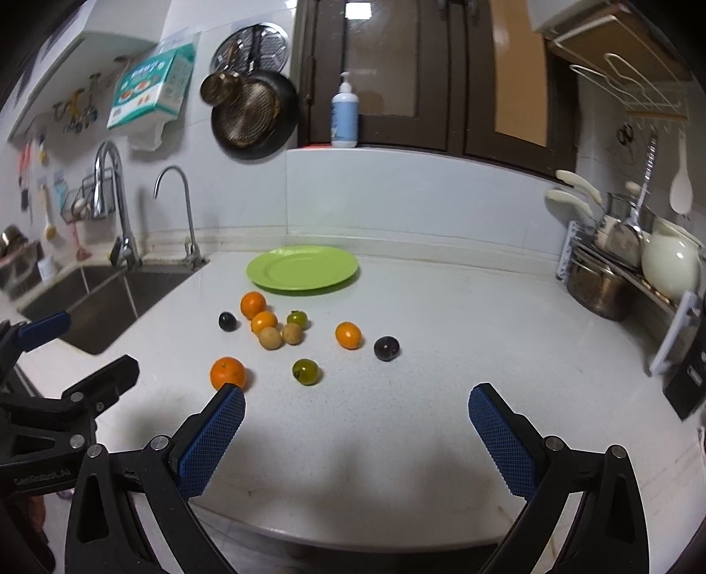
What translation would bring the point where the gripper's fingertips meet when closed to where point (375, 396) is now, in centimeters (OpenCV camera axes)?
(1.9, 6.0, 14.3)

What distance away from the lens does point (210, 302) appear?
42.4 centimetres

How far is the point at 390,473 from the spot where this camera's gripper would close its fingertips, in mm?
126

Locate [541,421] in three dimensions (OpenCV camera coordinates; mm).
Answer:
(203, 130, 229)

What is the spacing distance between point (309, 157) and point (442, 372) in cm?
51.4

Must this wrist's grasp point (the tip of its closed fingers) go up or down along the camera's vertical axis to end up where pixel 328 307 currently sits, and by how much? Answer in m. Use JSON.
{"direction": "up", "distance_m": 0.031}

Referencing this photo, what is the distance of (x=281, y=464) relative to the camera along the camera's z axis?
0.196 meters

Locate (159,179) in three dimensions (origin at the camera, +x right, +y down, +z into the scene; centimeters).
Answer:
(-38.7, -24.4, 38.8)

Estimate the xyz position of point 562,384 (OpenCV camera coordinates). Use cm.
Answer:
(27.4, 10.7, 27.5)

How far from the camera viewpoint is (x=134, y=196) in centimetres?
59.5

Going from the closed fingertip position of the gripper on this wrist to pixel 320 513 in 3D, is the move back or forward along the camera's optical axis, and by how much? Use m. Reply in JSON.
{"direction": "forward", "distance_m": 0.031}

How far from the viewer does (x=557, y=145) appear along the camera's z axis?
1.602 feet

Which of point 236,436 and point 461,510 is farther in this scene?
point 236,436

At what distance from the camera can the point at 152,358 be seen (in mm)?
288

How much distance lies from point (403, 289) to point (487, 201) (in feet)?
1.010

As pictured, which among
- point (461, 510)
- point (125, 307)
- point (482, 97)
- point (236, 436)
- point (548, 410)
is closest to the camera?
point (461, 510)

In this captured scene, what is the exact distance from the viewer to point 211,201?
1.977 ft

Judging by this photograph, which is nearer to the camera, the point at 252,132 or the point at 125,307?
the point at 252,132

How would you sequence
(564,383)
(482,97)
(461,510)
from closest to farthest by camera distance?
1. (461,510)
2. (564,383)
3. (482,97)

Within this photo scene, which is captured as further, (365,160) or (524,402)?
(365,160)

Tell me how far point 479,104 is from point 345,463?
74.7 centimetres

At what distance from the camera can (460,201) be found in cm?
55.5

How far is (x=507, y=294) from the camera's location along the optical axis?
1.634ft

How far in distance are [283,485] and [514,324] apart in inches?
15.99

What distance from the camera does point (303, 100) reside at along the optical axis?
51.3 cm

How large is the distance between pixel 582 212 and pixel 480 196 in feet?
1.038

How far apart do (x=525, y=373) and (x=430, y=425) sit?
0.163 metres
